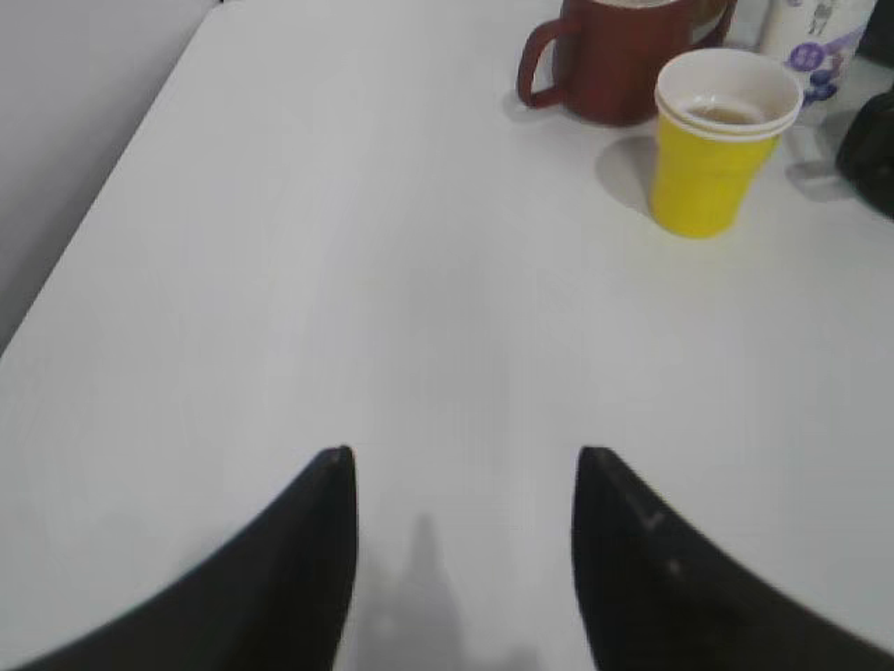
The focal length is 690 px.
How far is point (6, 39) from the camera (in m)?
0.43
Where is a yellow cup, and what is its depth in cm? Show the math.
Pixel: (715, 160)
Opposite edges: (722, 232), (731, 49)
Size in the image = sqrt((731 - 722)^2 + (232 - 49)^2) = 183 px
True size ≈ 9.9 cm
Depth = focal length * true size / size in the image = 690 * 9.9 / 183 = 37.3 cm
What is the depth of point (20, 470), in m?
0.32
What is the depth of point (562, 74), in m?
0.47
